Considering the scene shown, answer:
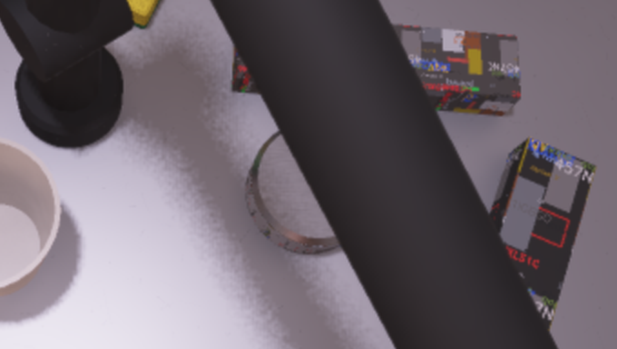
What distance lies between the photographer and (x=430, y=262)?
0.919 ft

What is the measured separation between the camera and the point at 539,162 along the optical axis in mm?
701

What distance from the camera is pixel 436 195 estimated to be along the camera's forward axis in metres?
0.279

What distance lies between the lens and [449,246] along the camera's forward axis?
28.0cm

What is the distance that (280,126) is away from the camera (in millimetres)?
285

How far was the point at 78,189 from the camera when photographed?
2.201 feet

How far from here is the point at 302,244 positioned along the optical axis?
661mm
